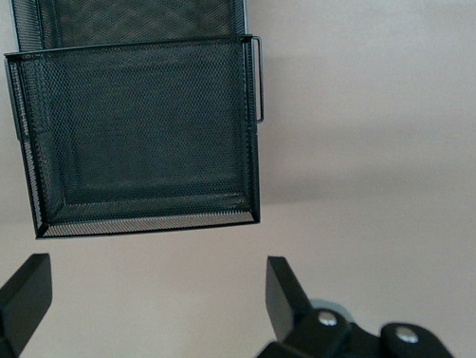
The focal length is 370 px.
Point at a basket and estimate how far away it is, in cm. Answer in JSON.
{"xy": [132, 73], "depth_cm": 51.3}
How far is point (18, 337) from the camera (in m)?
0.12
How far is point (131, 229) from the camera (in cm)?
39.9
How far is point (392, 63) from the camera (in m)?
0.52
